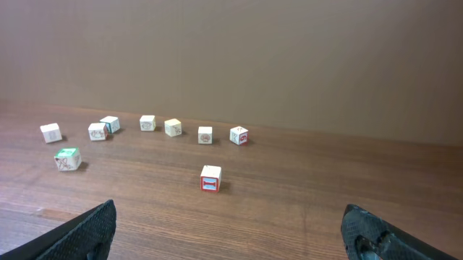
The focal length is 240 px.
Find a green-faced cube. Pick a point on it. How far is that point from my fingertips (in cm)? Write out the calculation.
Where the fingertips would meet: at (228, 215), depth ≈ 9.5 cm
Green-faced cube: at (66, 159), depth ≈ 40.7 cm
Ahead = object depth - fingertip depth = 40.7 - 9.5 = 31.2 cm
Right of the fingertips ≈ -28.4 cm
Down from the fingertips ≈ 1.8 cm
Straight-line distance = √(ahead² + right² + down²) = √(31.2² + (-28.4)² + 1.8²) = 42.2 cm
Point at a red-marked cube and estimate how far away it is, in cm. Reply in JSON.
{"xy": [210, 179], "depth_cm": 37.6}
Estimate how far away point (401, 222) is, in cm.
34.1
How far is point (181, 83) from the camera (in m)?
0.618
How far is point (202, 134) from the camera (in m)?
0.516
